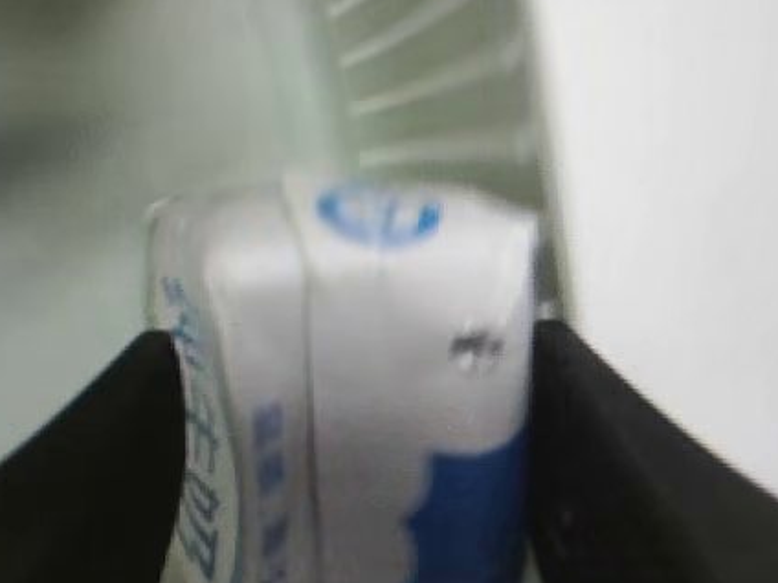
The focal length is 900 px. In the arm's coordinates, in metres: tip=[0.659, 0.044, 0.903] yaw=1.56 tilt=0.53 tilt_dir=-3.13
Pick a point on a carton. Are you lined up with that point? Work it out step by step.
Carton: pixel (351, 415)
Going straight down, the gripper lands at: (354, 402)
Gap right in the picture ~ 0.000 m
Gap up in the picture ~ 0.000 m
Picture right, in the arm's axes = (cos(yaw), sin(yaw)) = (cos(1.56), sin(1.56)) = (0.011, 1.000)
Picture up, in the arm's axes = (-sin(yaw), cos(yaw)) = (-1.000, 0.011)
Move = gap right * picture right + gap up * picture up = 0.000 * (0.011, 1.000) + 0.000 * (-1.000, 0.011) = (0.000, 0.000) m
Target = tip + move = (0.659, 0.044) + (0.000, 0.000) = (0.659, 0.044) m
Length of the move = sqrt(0.000**2 + 0.000**2) = 0.000 m
Lined up (within 0.02 m)? 0.000 < 0.02, so yes
